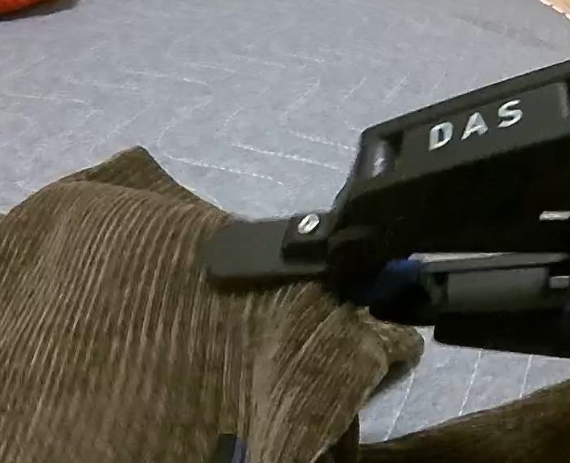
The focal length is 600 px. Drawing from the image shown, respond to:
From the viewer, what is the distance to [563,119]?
107 mm

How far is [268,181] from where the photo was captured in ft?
1.43

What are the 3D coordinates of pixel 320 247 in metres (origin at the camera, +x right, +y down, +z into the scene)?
(0.009, 0.004, 0.160)

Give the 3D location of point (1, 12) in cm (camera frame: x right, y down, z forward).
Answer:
(-32.5, -26.5, 62.3)

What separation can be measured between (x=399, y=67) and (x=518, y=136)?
55.4cm

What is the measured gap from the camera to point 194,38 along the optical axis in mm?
620

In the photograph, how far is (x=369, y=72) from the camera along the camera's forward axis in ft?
2.02

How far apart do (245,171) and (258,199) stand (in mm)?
34

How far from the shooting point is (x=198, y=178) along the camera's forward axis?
427 millimetres

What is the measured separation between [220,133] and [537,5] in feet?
2.79

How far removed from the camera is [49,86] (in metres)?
0.51

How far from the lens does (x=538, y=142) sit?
10.8 centimetres

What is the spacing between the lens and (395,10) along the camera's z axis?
80.0cm

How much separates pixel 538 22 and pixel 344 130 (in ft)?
2.06

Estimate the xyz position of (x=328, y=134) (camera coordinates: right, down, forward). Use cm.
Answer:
(3.6, -8.1, 50.0)

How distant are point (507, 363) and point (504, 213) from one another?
9.35 inches

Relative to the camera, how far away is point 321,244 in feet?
0.52
